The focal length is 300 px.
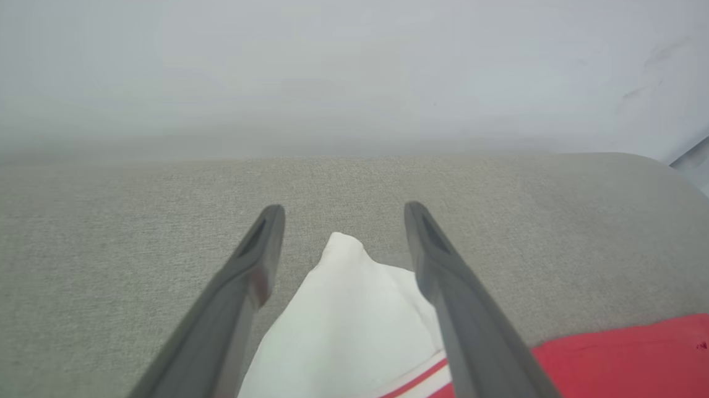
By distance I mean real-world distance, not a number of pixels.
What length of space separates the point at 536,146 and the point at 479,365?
72.0cm

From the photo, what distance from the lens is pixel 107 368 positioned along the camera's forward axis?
0.179 m

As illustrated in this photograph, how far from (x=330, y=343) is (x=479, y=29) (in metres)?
0.429

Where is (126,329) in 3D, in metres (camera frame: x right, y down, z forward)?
(-0.146, 0.084, 0.194)

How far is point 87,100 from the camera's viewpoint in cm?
37.2

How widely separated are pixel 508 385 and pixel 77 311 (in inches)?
10.09

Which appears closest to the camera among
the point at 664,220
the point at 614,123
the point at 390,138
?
the point at 664,220

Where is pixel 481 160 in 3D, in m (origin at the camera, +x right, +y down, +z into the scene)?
(0.162, -0.050, 0.385)

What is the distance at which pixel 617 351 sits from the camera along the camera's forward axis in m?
0.239

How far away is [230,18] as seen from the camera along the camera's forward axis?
33.2cm

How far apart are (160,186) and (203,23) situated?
0.192 meters

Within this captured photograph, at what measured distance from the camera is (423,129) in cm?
53.9

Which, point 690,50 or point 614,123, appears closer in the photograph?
point 690,50

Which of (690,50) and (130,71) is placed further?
(690,50)

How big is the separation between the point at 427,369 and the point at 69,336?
0.231 metres

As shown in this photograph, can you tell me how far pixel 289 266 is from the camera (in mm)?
240

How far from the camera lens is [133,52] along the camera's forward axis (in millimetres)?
339

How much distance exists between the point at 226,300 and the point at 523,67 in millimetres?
553

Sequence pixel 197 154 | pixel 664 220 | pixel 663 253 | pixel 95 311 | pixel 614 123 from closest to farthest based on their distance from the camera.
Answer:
pixel 95 311
pixel 663 253
pixel 664 220
pixel 197 154
pixel 614 123

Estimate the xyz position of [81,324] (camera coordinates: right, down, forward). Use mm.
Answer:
(-175, 81, 192)

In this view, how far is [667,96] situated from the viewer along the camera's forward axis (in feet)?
2.022

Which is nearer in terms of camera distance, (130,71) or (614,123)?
(130,71)

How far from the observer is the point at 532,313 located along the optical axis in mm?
249
